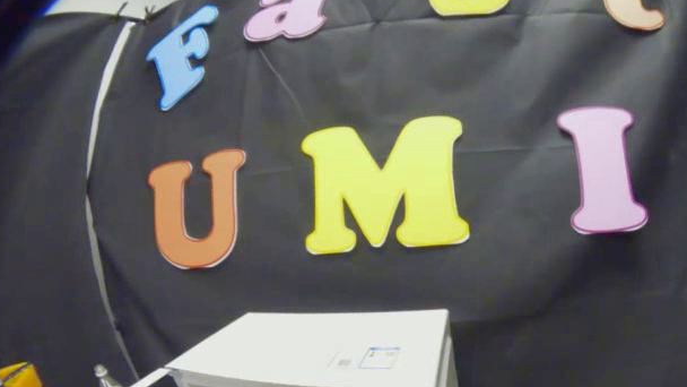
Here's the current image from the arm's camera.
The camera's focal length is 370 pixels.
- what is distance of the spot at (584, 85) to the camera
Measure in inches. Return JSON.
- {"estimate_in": 24.3}
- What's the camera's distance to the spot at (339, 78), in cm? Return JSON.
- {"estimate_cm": 79.8}
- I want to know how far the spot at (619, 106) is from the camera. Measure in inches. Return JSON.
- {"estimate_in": 22.7}
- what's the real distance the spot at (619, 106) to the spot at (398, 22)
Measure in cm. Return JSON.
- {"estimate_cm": 54.0}
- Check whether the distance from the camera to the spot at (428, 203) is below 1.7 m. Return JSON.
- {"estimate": true}
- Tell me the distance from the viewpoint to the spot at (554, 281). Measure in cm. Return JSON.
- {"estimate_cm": 59.3}
